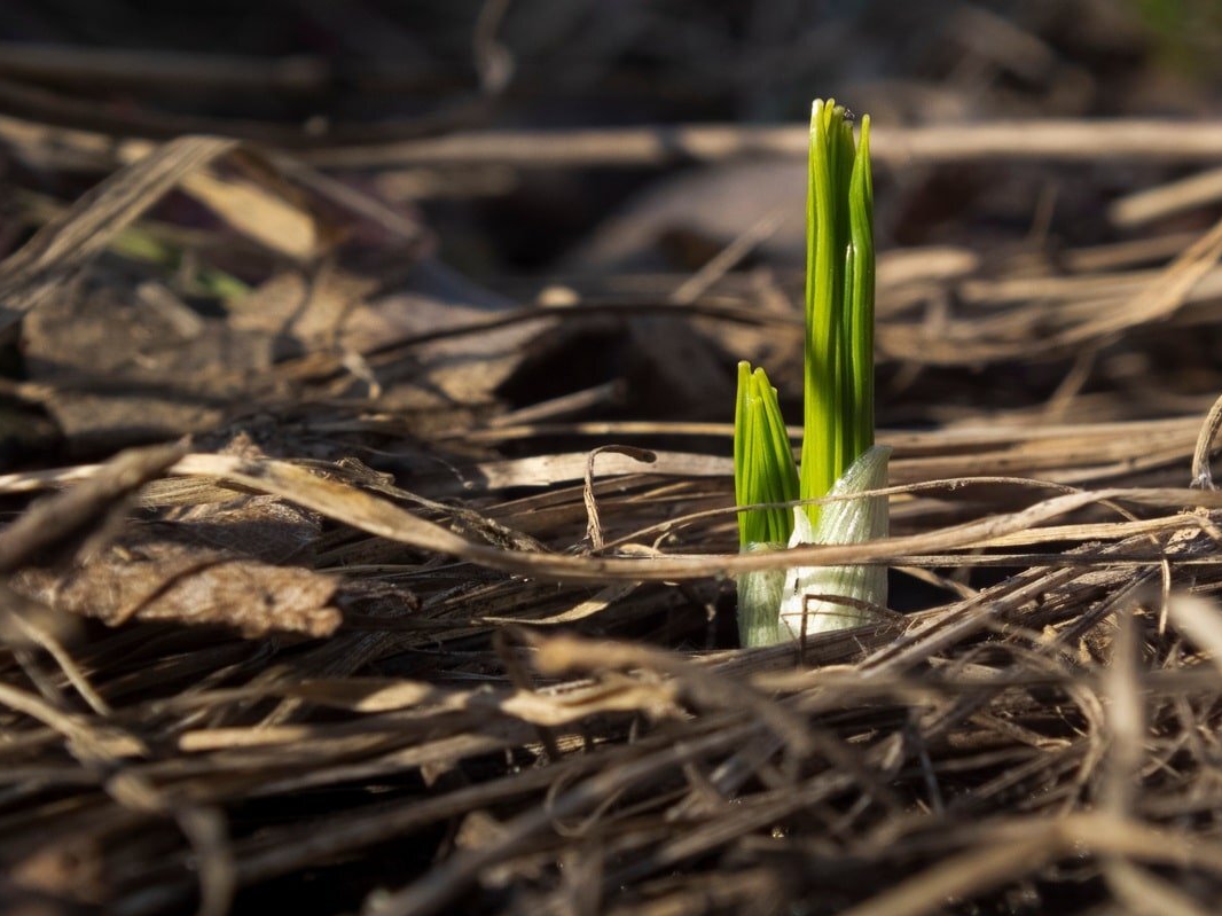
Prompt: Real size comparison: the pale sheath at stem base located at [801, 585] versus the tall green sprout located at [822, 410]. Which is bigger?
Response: The tall green sprout is bigger in reality.

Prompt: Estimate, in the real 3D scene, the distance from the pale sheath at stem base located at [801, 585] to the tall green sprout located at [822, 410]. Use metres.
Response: Somewhere around 0.022 metres.

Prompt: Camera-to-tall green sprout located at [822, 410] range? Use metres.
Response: The tall green sprout located at [822, 410] sits about 0.199 metres away.

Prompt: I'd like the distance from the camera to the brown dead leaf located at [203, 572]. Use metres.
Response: Maybe 0.179 metres.

